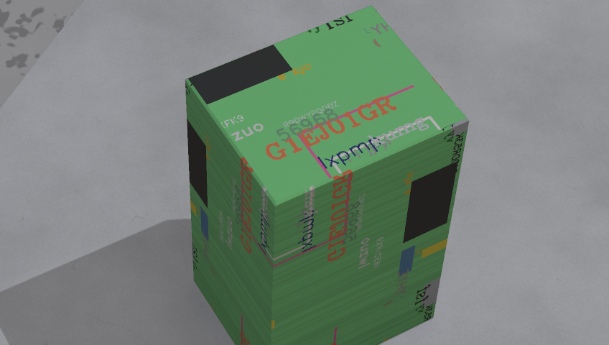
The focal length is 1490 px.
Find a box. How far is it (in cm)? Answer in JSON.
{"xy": [322, 186], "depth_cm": 47.6}
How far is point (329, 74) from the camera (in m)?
0.50
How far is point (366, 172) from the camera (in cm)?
48.4
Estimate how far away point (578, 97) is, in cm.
66.4
